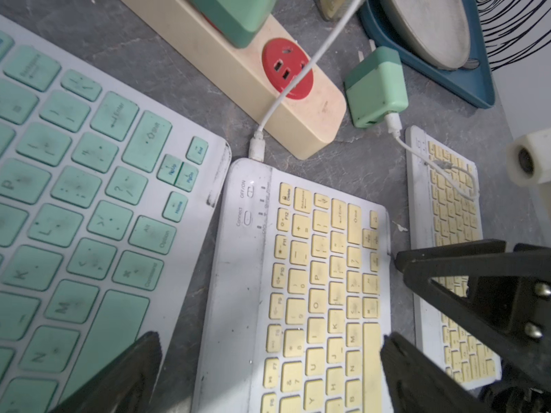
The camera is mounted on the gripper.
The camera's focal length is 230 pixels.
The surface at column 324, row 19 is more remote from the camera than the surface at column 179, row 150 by 8.9 centimetres.
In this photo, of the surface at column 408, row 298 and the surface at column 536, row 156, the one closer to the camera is the surface at column 536, row 156.
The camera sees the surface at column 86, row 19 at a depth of 11.8 centimetres.
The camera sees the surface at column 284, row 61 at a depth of 14.1 centimetres.
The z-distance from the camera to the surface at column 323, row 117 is 15.3 centimetres.
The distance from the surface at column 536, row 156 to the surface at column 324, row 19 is 19.1 centimetres.
